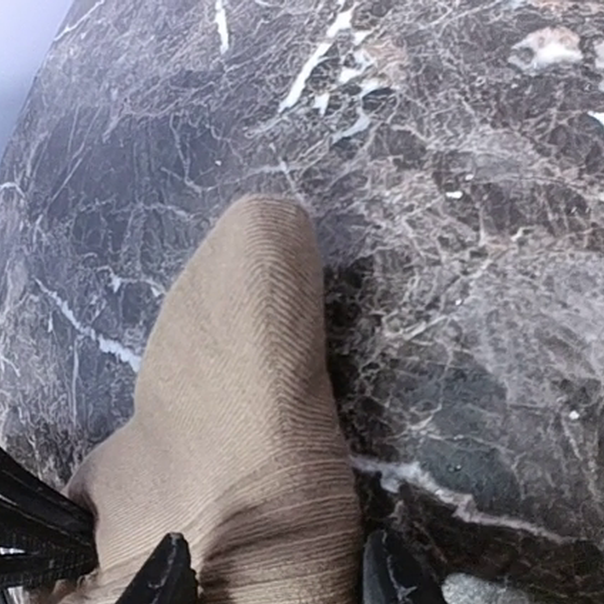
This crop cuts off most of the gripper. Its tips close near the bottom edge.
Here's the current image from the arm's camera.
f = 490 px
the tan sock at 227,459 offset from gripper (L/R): left: 1 cm
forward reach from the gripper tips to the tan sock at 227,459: 2 cm
